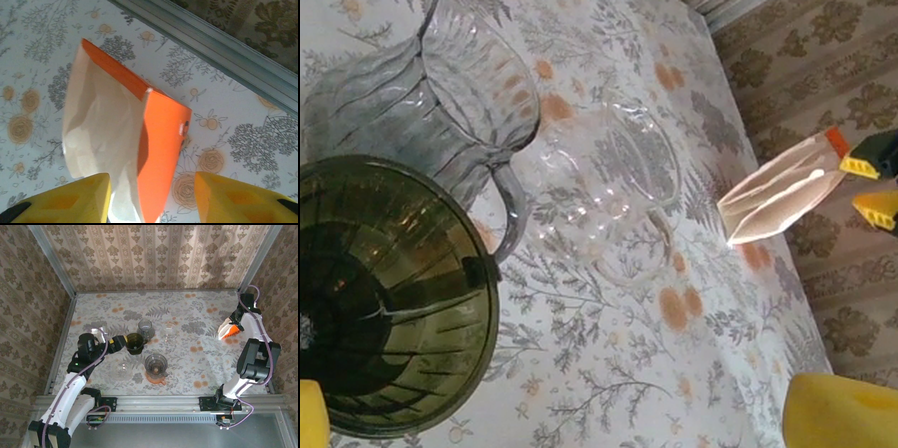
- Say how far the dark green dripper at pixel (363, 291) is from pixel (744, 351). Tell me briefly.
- Around 434mm.
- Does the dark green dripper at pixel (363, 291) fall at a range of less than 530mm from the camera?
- Yes
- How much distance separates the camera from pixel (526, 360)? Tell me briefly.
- Roughly 352mm.
